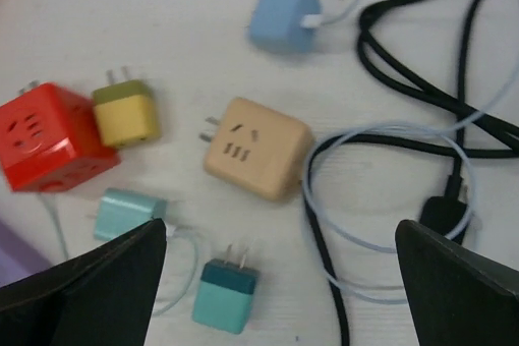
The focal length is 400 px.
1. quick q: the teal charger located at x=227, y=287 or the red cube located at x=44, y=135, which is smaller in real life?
teal charger
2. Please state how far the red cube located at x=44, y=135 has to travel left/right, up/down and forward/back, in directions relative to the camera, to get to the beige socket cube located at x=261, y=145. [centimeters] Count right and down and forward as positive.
[14.9, 0.8, -1.3]
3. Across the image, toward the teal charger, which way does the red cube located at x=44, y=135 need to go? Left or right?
right
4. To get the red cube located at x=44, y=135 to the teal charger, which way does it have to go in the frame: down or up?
down
